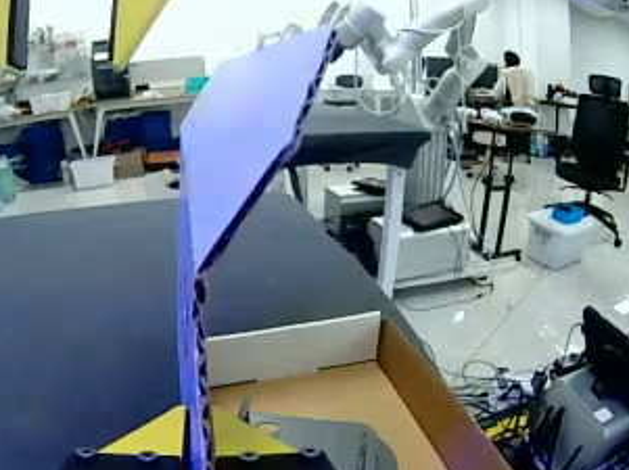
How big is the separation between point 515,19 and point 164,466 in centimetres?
657.9

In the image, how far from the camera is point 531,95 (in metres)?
5.02

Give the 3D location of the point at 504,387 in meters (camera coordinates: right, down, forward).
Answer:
(0.671, 0.491, 1.340)

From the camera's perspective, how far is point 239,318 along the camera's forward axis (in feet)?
1.19

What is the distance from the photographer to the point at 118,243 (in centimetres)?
50.7

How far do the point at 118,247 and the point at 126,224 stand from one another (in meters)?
0.08

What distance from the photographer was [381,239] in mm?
1818

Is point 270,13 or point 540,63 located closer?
point 270,13

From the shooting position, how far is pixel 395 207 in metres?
1.61

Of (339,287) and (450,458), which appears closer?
(450,458)

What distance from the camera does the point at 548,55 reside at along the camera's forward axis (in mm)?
4994

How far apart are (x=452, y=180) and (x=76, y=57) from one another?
4.08m

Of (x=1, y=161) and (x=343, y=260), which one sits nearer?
(x=343, y=260)

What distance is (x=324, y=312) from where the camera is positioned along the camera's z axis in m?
0.38

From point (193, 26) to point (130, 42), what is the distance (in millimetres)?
4817

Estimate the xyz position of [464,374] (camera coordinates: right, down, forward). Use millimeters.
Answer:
(562, 483, 1472)

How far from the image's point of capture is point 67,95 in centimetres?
380.2

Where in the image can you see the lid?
[239, 159]
